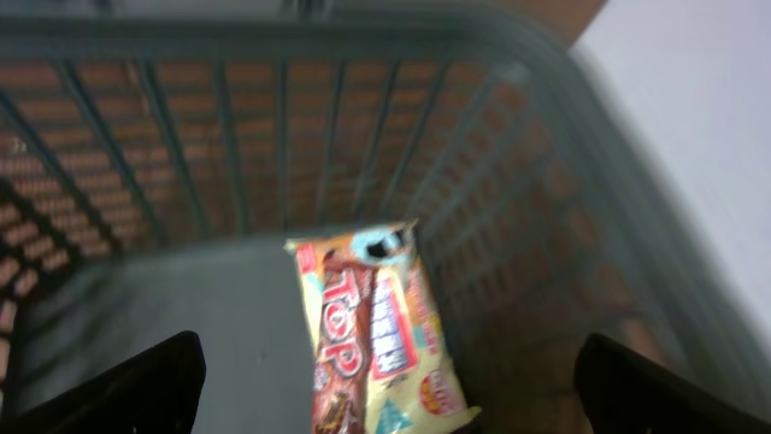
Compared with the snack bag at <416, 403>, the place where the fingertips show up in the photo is higher.
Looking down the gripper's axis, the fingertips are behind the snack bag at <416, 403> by 153 mm.
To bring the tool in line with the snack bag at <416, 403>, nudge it right.
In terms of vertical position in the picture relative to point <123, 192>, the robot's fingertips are further down.
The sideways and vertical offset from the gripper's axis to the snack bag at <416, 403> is 24 mm to the right and 210 mm down.
